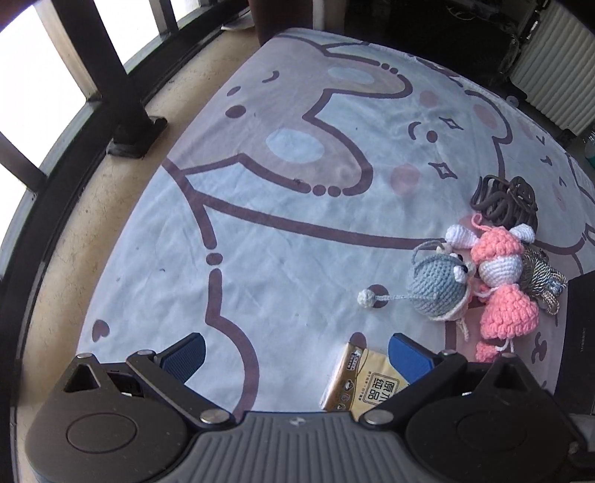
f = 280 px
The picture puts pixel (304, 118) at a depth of 0.282 m.
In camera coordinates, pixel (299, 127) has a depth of 0.278 m.
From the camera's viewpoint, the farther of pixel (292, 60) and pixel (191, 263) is pixel (292, 60).
